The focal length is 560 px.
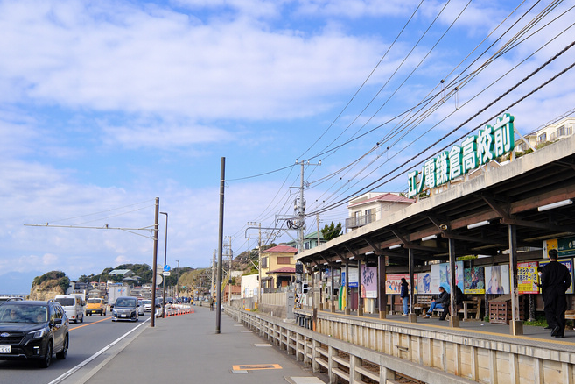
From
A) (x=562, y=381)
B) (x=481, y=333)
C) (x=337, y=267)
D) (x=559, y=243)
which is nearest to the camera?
(x=562, y=381)

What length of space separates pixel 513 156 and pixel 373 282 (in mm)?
10381

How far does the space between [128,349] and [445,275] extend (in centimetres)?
1132

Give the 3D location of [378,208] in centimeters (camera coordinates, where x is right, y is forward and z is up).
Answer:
(1100, 6765, -197)

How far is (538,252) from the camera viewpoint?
15826mm

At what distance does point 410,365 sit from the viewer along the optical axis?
7129 mm

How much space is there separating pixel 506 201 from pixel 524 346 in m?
8.00

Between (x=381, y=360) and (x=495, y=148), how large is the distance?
8.81 metres

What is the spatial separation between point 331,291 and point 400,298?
7.61 meters

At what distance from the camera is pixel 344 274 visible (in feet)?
101

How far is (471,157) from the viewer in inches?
642

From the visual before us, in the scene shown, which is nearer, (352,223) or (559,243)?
(559,243)

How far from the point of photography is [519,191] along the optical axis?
468 inches

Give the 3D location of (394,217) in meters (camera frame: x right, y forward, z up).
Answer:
(3.23, 16.93, -0.78)

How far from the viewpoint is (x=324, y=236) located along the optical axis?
78.4 meters

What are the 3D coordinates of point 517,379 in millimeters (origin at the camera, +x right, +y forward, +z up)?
(2158, 5235, -1752)

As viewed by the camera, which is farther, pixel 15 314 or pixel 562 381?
pixel 15 314

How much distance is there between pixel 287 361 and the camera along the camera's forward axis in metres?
14.7

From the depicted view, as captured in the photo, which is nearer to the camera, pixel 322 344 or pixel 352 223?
pixel 322 344

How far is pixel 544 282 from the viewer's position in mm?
10957

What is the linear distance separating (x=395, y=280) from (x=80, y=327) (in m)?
17.8

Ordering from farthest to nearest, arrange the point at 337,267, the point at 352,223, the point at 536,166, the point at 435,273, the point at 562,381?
1. the point at 352,223
2. the point at 337,267
3. the point at 435,273
4. the point at 536,166
5. the point at 562,381

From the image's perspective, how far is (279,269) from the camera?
72.3 metres
